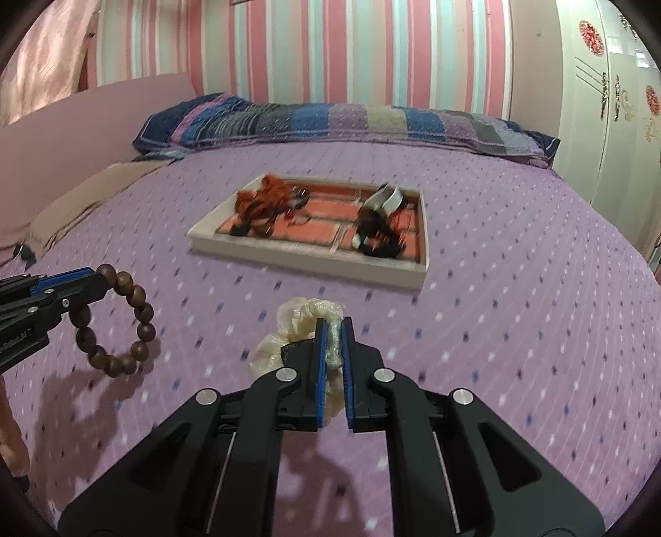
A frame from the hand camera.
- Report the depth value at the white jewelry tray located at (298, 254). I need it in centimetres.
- Its depth is about 30 centimetres.
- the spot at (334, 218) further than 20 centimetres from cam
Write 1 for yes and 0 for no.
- 1
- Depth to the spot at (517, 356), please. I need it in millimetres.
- About 196 millimetres.
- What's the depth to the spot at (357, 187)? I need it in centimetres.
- It's about 47 centimetres away.
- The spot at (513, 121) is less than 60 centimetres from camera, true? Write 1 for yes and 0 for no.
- 0
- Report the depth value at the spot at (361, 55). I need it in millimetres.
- Around 1190 millimetres.
